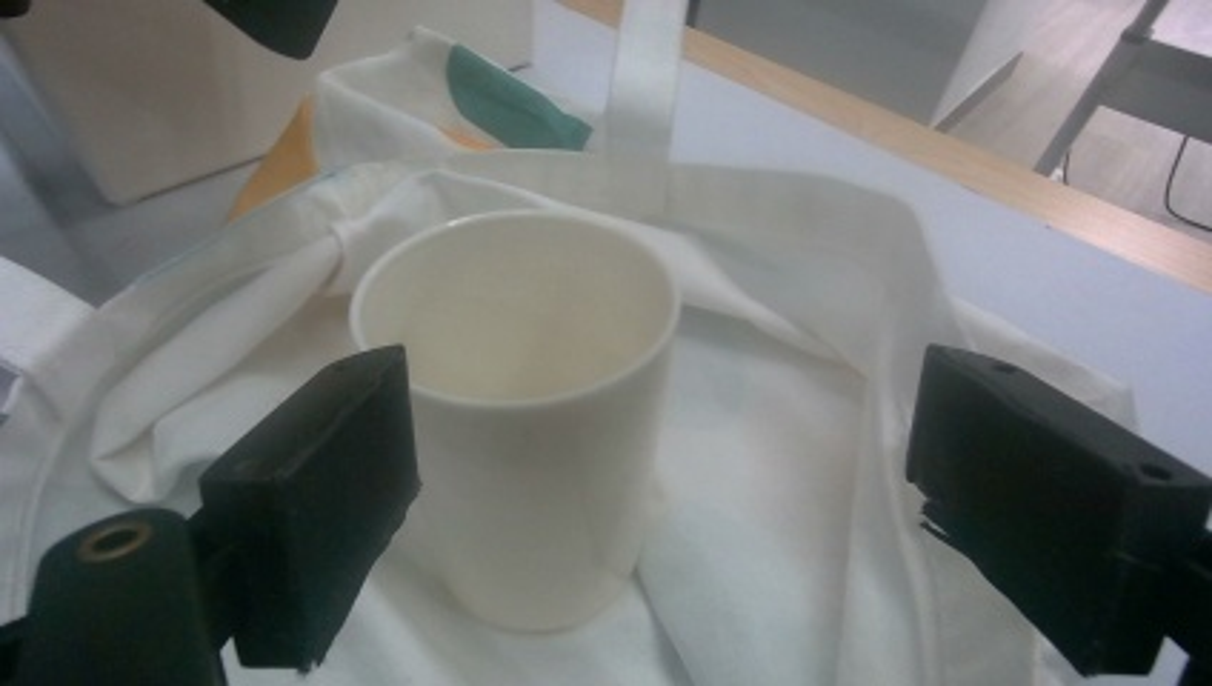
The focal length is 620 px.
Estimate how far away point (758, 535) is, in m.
0.194
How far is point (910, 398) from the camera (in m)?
0.180
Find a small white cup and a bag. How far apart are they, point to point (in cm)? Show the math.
Small white cup: at (524, 298), depth: about 17.9 cm
Bag: at (796, 590), depth: about 18.4 cm
Gap in the image plane: about 11.8 cm
Depth gap = 18.4 - 17.9 = 0.5 cm
Distance = sqrt(gap in the image plane^2 + depth gap^2) = sqrt(11.8^2 + 0.5^2) = 11.8 cm
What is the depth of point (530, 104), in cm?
30.3
